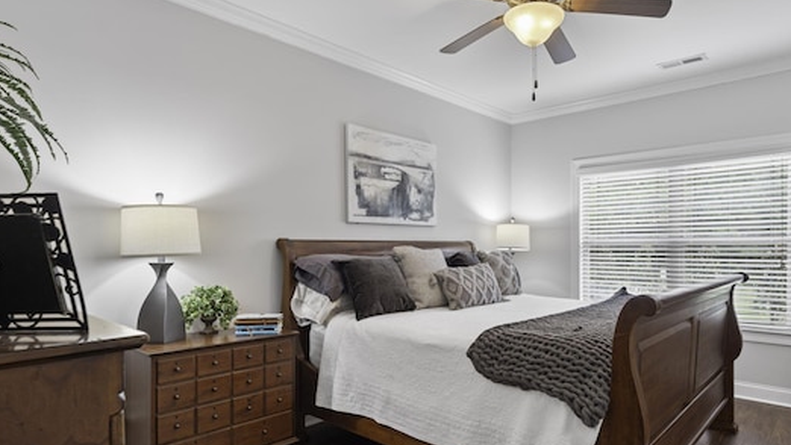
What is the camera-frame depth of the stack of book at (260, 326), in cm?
277.0
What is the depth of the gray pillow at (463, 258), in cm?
400.0
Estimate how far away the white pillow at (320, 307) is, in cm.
313.5
